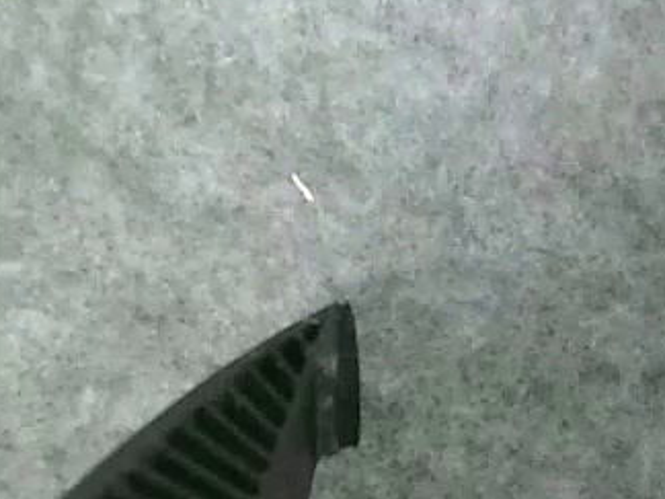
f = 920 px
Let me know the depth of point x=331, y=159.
13.5 cm.
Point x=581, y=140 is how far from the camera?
14.0 cm.
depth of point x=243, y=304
13.4 cm.
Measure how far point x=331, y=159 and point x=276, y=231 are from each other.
1.3 cm.
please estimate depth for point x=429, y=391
13.8 cm.
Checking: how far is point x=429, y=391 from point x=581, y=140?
4.5 cm.
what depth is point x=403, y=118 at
13.6 cm.
